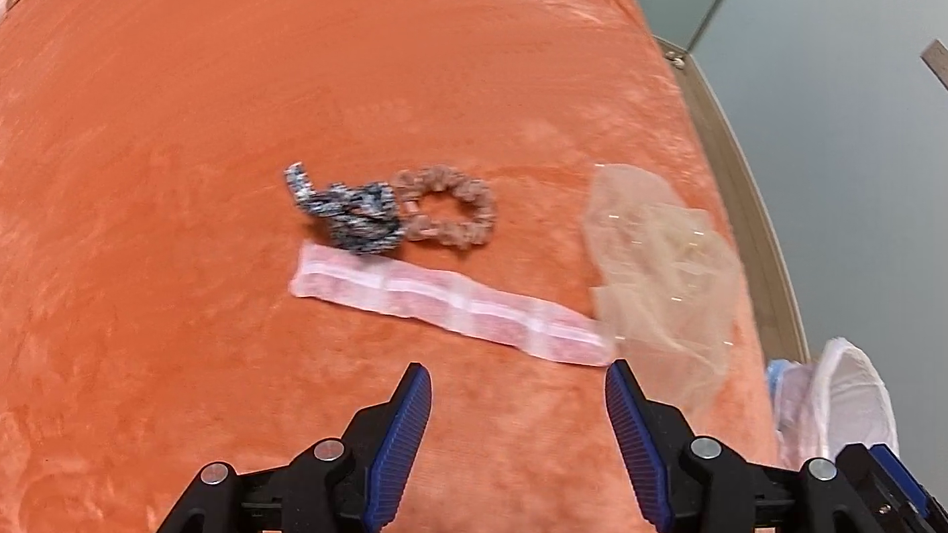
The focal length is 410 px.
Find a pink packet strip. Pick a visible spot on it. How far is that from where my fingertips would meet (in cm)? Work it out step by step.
Where the fingertips would meet: pixel (515, 369), depth ≈ 13.1 cm
Pink packet strip: pixel (447, 306), depth ≈ 25.8 cm
Forward = object depth − fingertip depth = 25.8 − 13.1 = 12.7 cm
Right of the fingertips ≈ -4.3 cm
Down from the fingertips ≈ -0.7 cm
Distance = √(forward² + right² + down²) = √(12.7² + (-4.3)² + (-0.7)²) = 13.4 cm
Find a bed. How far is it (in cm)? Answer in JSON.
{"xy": [312, 60], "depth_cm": 33.6}
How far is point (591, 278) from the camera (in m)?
0.311
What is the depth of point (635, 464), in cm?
8.5
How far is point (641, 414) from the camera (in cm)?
9.1
